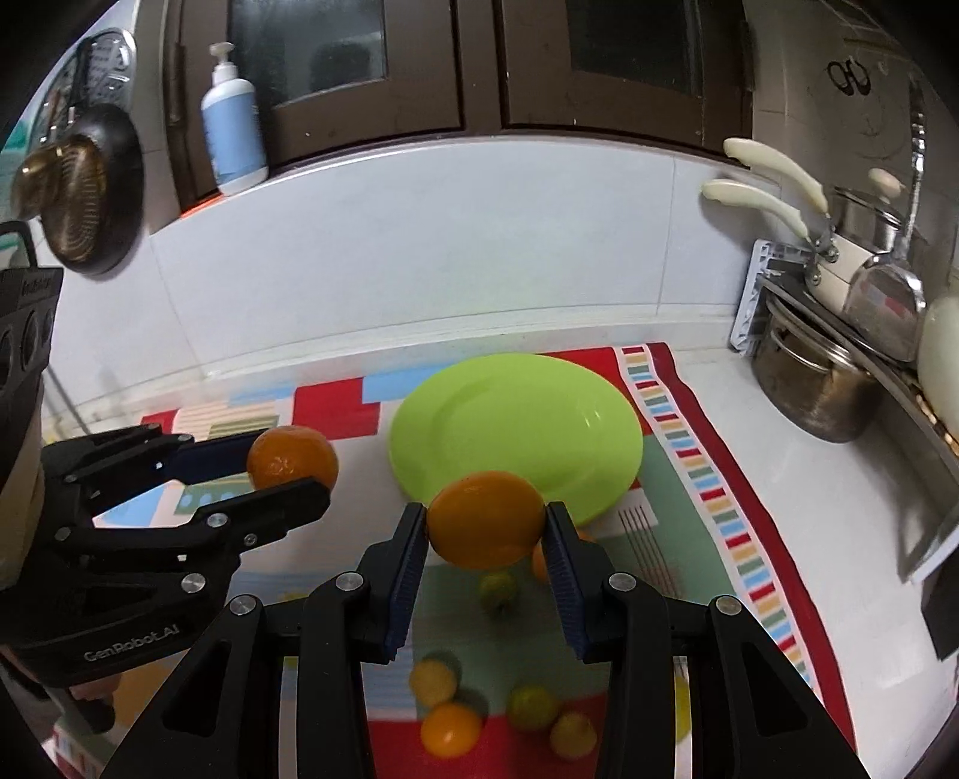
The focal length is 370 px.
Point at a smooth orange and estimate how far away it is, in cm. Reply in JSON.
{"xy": [487, 520], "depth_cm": 10.5}
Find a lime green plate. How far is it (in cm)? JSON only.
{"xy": [537, 417], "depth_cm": 34.7}
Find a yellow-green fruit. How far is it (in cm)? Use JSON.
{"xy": [431, 677], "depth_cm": 16.7}
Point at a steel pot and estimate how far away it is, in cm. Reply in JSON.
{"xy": [801, 355], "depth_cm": 28.5}
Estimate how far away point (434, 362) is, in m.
0.41
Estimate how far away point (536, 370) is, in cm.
38.5
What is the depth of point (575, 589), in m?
0.08
